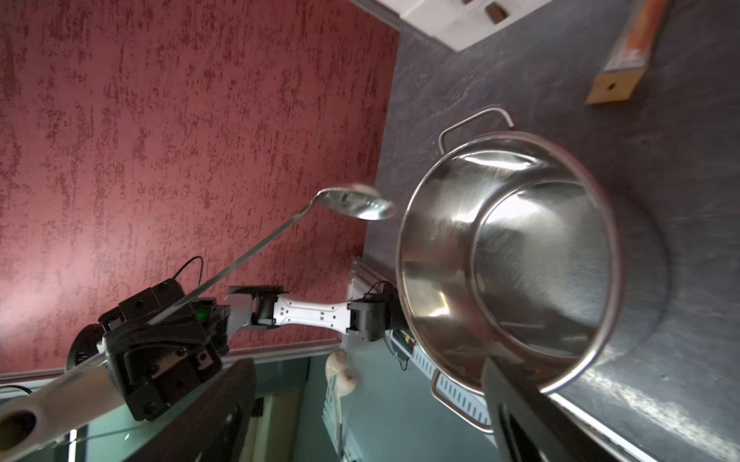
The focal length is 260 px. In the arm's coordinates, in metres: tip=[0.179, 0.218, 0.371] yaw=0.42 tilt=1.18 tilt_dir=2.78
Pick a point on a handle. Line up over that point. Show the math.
Handle: pixel (476, 424)
Going straight down, the gripper lands at: (592, 340)
Offset right in the image ≈ -0.111 m
Offset up in the image ≈ -0.087 m
Image right, in the arm's axes = (cos(yaw), sin(yaw)) = (cos(0.42), sin(0.42)) = (0.913, 0.408)
Image up, in the arm's axes = (-sin(yaw), cos(yaw)) = (-0.408, 0.913)
Move = offset right * image right + offset up * image up = -0.111 * (0.913, 0.408) + (-0.087) * (-0.408, 0.913) = (-0.066, -0.125) m
New position = tip + move = (0.179, 0.218) + (-0.066, -0.125) = (0.113, 0.093) m
Distance to move = sqrt((-0.066)^2 + (-0.125)^2) = 0.141 m
Lined up before moving (within 0.02 m)? 0.141 >= 0.02, so no
